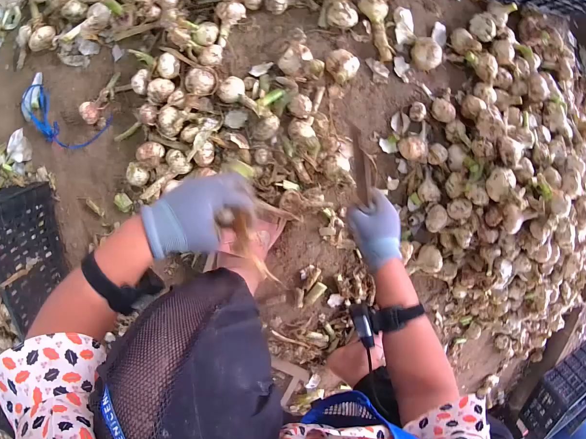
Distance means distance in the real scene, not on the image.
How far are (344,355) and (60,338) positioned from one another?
0.56m

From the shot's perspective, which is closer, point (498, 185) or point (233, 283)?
point (233, 283)

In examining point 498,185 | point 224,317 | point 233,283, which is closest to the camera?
point 224,317

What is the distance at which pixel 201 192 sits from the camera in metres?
0.32

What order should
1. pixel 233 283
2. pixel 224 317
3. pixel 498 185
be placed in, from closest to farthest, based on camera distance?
pixel 224 317 → pixel 233 283 → pixel 498 185

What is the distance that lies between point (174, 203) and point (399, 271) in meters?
0.32

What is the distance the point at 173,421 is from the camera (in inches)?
4.54

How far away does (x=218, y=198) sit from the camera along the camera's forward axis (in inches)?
12.67

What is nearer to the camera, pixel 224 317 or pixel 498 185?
pixel 224 317

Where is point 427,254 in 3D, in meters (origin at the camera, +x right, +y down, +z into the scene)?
(0.281, 0.073, 0.573)

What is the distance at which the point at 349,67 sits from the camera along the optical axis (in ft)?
1.42

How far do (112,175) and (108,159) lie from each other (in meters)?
0.03

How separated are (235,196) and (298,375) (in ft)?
1.74

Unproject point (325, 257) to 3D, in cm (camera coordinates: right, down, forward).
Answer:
(6.5, 7.6, 59.1)

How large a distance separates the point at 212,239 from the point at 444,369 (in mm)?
339

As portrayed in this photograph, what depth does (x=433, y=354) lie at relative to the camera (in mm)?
328

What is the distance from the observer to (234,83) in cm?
43.8

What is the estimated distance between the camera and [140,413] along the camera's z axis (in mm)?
115

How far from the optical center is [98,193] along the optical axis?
513 mm

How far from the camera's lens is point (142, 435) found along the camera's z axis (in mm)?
107

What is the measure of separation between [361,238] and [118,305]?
33.2cm

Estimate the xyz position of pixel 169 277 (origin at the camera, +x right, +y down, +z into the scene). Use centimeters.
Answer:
(-25.9, 12.3, 58.1)
